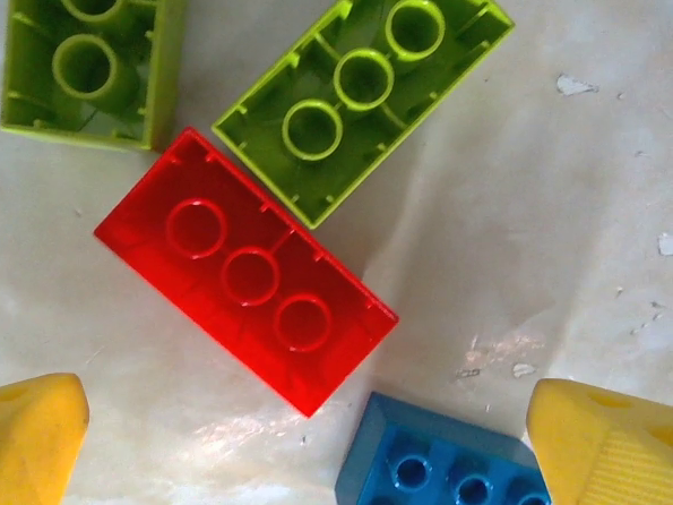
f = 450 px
Operator: Moving a pointer rightward across the image, is the blue lego @ (436, 474) reached after the red lego @ (246, 271)?
Robot: Yes.
Operator: To nest the red lego @ (246, 271) onto the blue lego @ (436, 474), which horizontal direction must the red lego @ (246, 271) move as the camera sees it: right or left?
Robot: Right.
